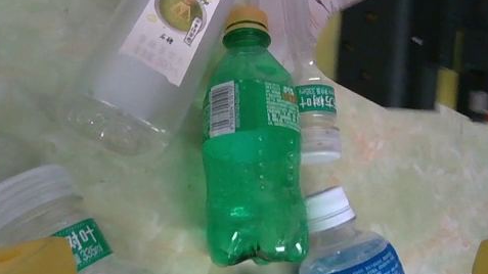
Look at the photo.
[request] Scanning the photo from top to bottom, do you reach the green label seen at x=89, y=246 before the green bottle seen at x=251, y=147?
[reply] No.
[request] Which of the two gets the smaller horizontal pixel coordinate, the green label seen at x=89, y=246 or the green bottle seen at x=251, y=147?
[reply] The green label.
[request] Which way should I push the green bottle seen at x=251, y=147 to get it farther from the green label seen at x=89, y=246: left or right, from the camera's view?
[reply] Right.
